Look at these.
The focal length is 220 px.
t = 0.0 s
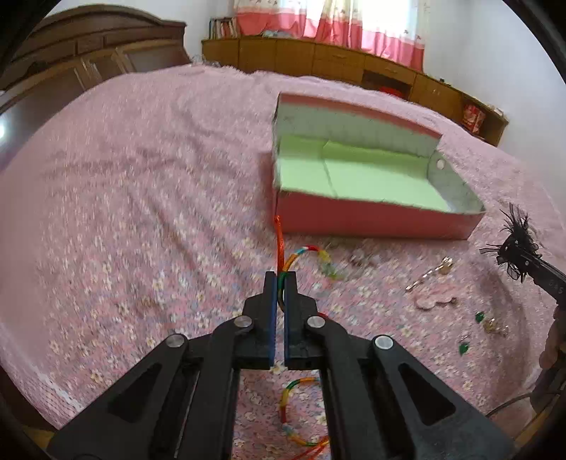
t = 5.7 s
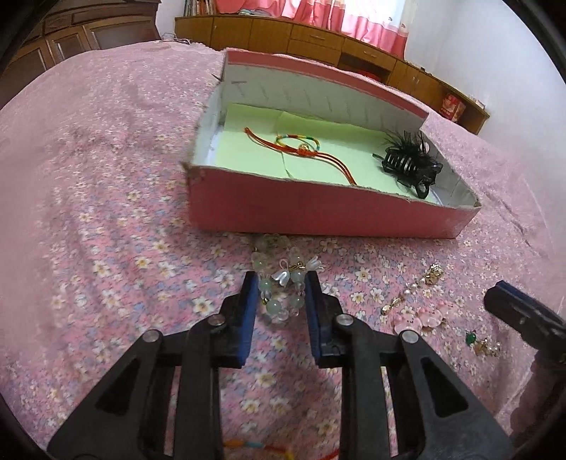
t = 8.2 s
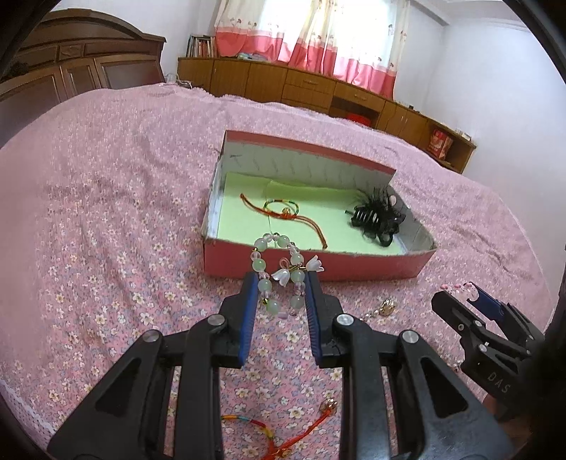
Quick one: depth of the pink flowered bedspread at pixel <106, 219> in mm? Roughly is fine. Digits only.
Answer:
202
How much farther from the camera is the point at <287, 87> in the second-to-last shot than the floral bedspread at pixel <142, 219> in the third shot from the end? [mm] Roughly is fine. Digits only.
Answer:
39
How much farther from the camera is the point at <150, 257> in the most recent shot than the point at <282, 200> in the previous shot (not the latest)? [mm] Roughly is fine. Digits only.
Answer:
72
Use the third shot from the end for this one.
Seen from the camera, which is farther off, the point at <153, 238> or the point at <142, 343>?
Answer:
point at <153, 238>
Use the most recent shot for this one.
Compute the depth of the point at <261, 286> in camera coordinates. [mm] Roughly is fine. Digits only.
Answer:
118
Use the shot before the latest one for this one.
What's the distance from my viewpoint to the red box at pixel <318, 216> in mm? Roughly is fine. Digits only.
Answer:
127
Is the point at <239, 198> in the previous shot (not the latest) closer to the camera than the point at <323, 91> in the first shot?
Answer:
Yes.
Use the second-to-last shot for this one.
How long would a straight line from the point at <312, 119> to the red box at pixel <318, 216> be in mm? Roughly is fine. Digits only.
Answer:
157
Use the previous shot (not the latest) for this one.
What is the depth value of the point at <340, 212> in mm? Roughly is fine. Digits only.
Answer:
125
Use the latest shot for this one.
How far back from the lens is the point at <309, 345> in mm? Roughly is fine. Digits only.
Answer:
165
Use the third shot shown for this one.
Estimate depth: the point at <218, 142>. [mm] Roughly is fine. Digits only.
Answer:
407
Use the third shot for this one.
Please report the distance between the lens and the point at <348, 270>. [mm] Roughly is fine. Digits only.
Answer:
200
